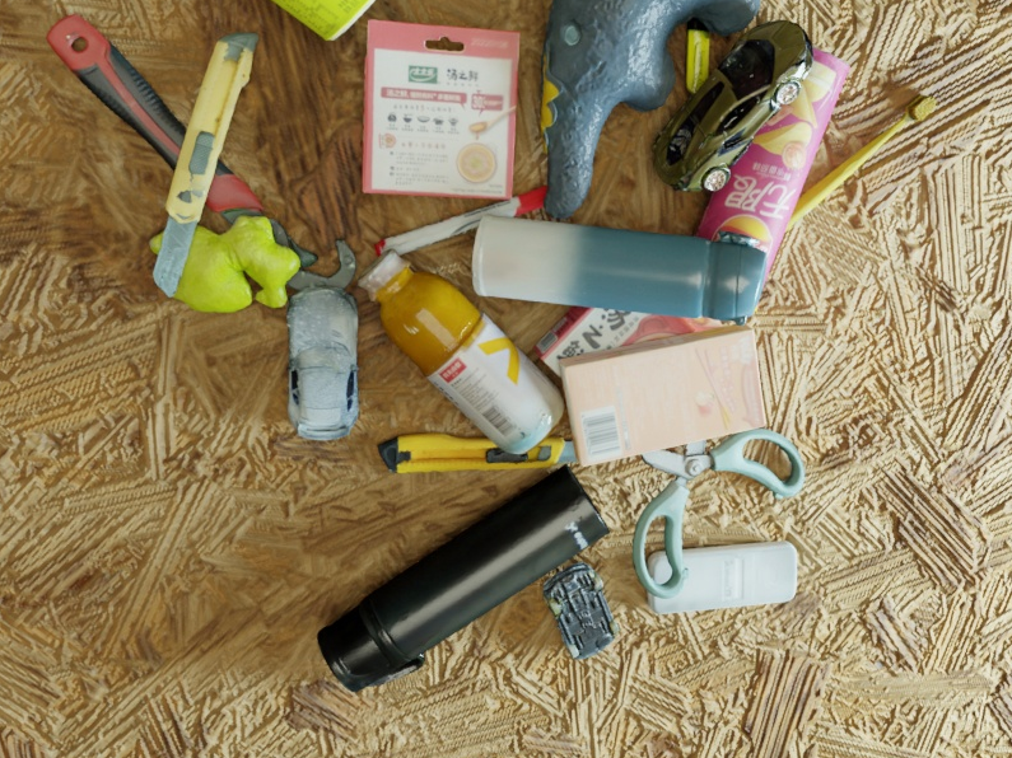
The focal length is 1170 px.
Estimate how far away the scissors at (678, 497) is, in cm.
99.8
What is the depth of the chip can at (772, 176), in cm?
94.1
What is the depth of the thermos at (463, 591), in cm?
96.2
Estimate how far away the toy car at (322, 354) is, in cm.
90.4
